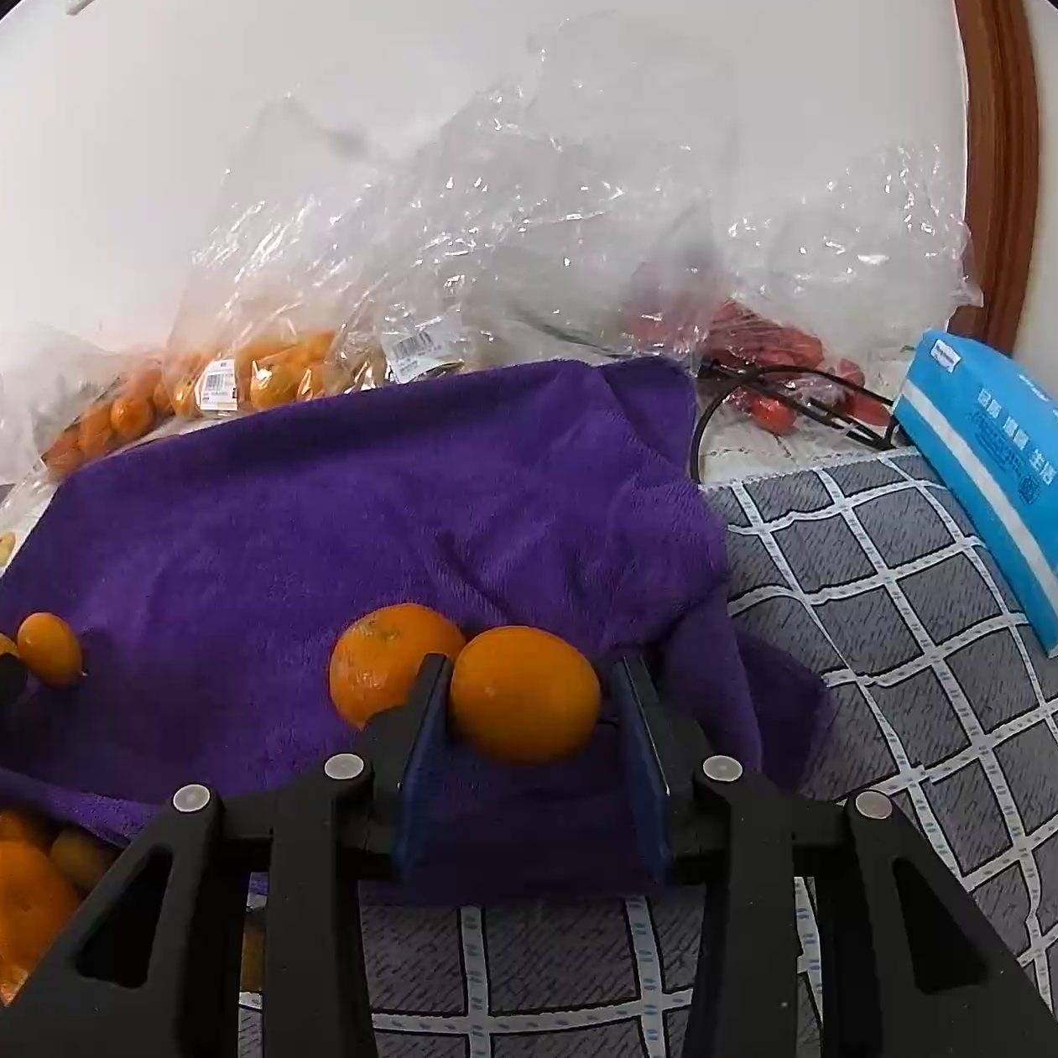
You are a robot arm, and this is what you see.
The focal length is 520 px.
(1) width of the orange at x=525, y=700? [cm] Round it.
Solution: 3 cm
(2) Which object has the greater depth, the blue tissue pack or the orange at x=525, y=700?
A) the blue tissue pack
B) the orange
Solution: A
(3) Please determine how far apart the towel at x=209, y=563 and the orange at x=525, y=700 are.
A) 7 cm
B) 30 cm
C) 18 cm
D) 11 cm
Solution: C
